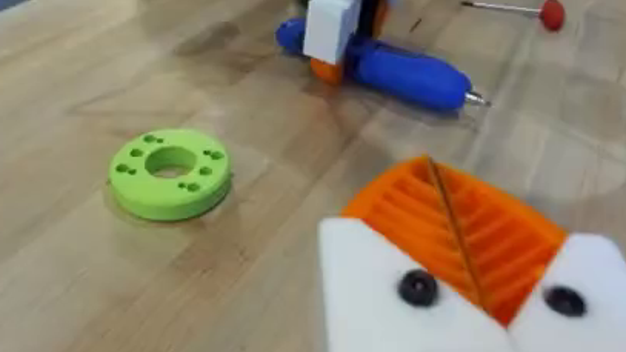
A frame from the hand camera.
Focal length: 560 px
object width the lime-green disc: 86 millimeters
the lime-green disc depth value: 437 millimeters
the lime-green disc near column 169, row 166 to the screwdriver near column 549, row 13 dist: 508 millimeters
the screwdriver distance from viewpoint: 680 millimeters
